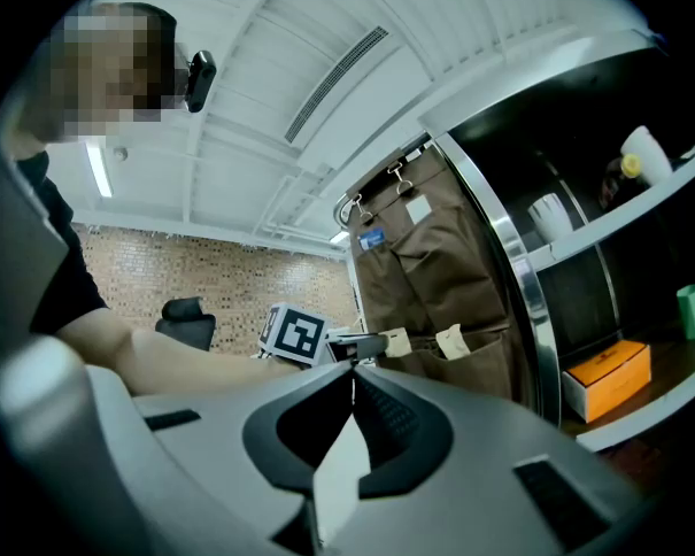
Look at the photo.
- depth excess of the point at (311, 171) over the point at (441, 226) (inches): 65
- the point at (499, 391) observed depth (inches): 6
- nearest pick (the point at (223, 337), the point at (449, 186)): point at (449, 186)
